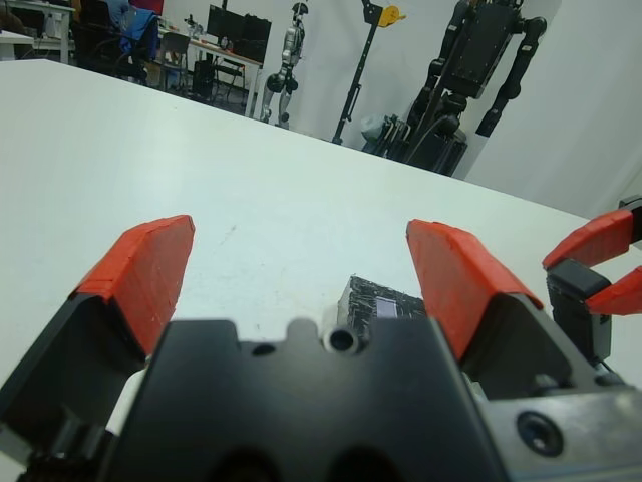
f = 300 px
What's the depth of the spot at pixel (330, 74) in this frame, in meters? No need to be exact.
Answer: About 2.65 m.
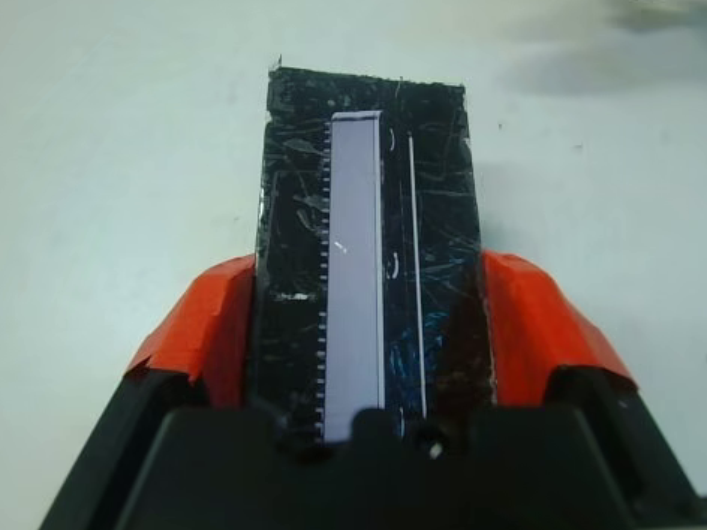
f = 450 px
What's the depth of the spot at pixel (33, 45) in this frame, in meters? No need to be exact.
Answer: About 0.22 m.
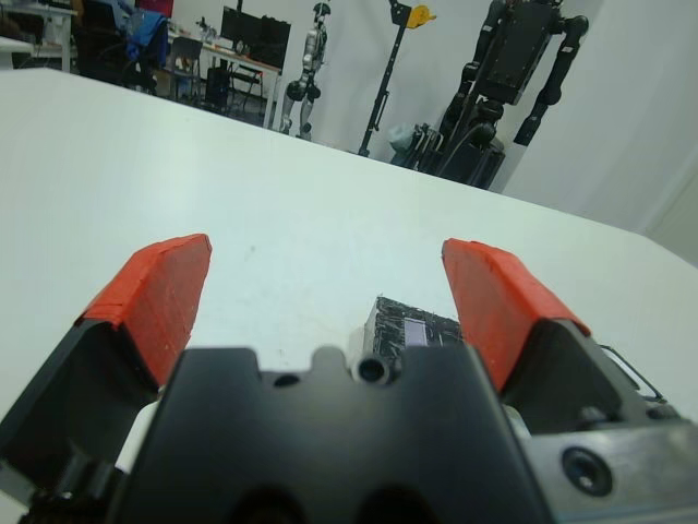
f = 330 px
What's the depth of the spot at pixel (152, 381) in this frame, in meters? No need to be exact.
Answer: About 0.08 m.
